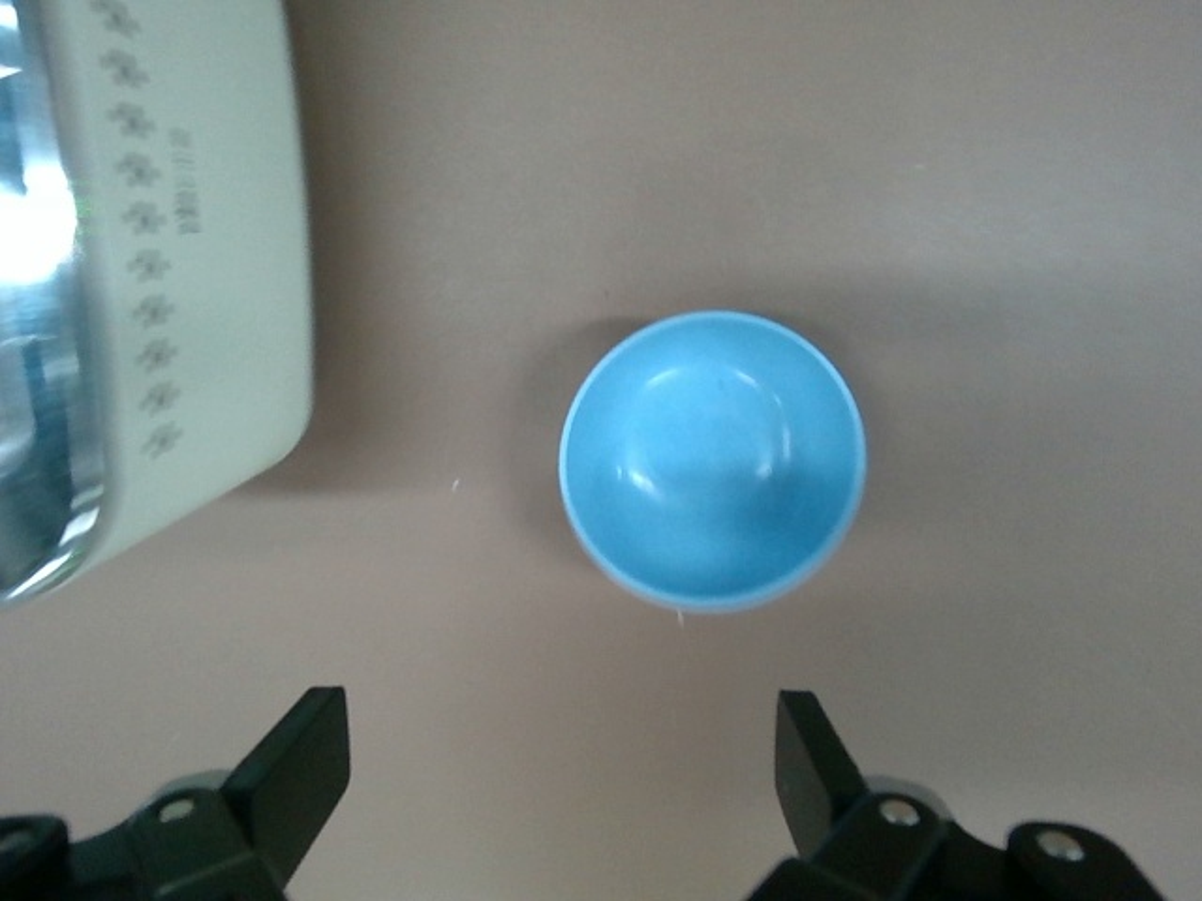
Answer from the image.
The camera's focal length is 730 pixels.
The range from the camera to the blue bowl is 348 millimeters.
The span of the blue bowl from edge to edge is 136 millimeters.
